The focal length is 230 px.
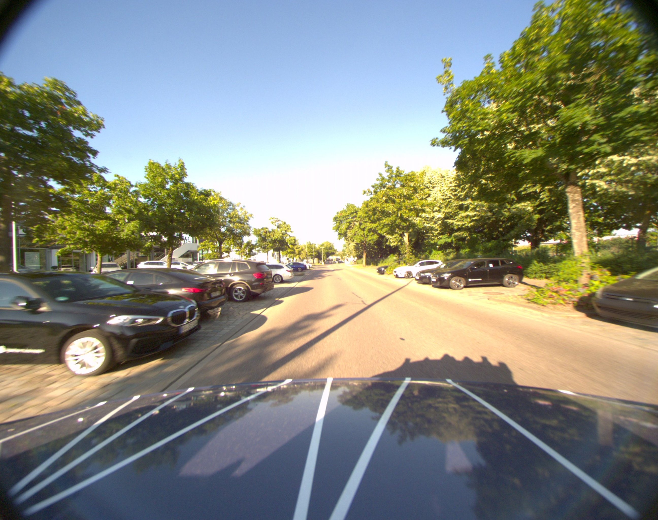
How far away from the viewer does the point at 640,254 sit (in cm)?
981

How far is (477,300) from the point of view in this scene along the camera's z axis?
30.6 feet

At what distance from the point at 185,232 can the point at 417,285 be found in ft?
49.6

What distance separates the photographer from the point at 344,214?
145ft

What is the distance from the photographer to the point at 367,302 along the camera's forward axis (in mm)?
8979

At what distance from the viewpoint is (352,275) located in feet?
80.0

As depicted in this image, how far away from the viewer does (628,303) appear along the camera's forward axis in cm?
481

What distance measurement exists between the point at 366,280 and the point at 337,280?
7.95 feet

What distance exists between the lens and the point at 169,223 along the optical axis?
15020mm

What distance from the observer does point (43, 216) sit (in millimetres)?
8563

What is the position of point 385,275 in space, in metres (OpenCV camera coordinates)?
(5.55, 1.30, 23.28)

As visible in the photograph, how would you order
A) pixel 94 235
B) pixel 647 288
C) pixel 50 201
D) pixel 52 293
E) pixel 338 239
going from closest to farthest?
pixel 52 293 < pixel 647 288 < pixel 50 201 < pixel 94 235 < pixel 338 239

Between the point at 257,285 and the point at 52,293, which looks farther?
the point at 257,285

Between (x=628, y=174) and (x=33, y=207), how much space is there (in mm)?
23643

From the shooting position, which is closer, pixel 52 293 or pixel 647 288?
pixel 52 293

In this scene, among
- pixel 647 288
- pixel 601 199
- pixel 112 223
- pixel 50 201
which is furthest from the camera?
pixel 112 223

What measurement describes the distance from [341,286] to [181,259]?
103 ft

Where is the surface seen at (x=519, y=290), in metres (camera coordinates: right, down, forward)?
(9.21, 1.35, 11.28)

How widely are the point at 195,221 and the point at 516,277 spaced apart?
17.9m

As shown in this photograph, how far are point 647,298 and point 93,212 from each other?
24127mm

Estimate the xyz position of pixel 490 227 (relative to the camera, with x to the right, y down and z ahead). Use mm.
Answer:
(15685, -3441, 22593)

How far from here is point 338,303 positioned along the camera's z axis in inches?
353

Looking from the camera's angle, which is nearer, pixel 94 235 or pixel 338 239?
pixel 94 235
